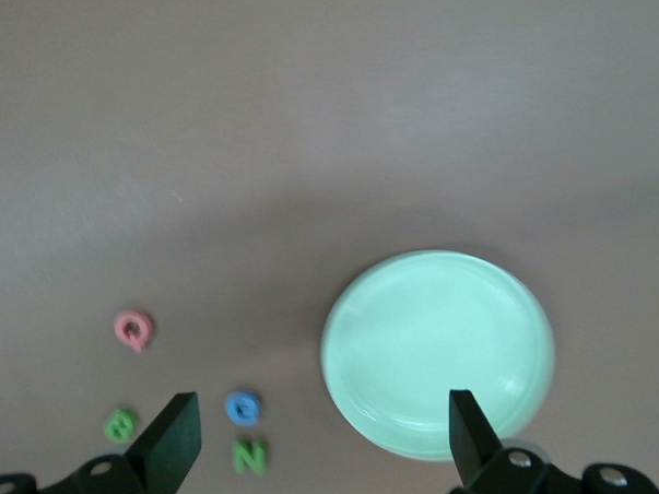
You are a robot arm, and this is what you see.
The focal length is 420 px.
(1) Distance of the mint green plate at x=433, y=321 from the gripper fingertips in millimetres? A rough figure will do.
Solution: Looks like 241 mm.
